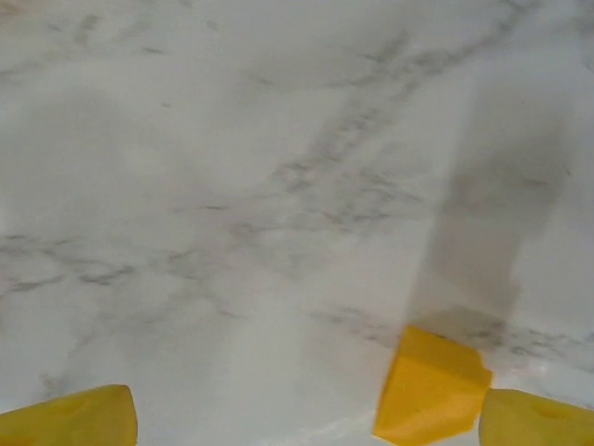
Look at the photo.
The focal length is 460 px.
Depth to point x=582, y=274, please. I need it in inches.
approximately 6.2 inches
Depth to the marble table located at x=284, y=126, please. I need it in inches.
approximately 7.1 inches
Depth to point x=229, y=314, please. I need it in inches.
approximately 7.7 inches
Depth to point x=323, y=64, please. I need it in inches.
approximately 6.9 inches
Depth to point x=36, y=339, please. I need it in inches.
approximately 8.9 inches
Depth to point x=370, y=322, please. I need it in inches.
approximately 7.1 inches
